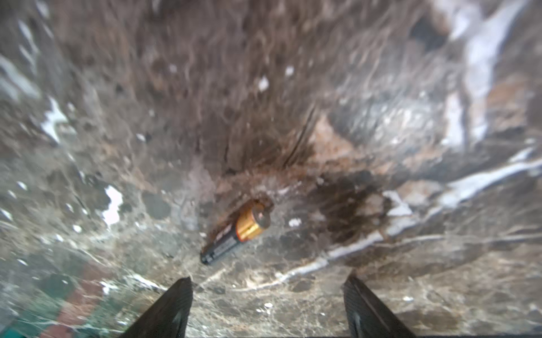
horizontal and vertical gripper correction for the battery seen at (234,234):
1 centimetre to the left and 3 centimetres up
